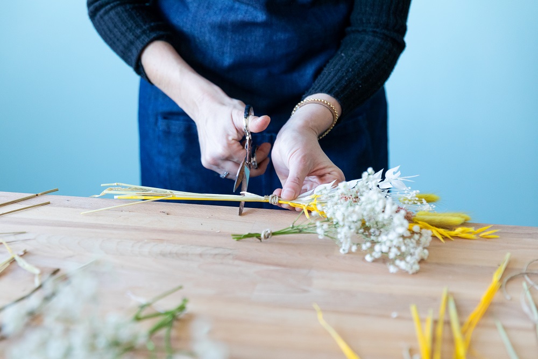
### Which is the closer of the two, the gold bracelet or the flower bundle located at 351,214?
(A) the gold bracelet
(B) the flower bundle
(B) the flower bundle

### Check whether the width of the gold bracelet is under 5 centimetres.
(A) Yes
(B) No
(B) No

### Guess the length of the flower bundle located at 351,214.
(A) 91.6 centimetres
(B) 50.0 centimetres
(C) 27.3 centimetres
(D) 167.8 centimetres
(B) 50.0 centimetres

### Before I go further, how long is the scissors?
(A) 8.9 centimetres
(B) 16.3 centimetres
(B) 16.3 centimetres

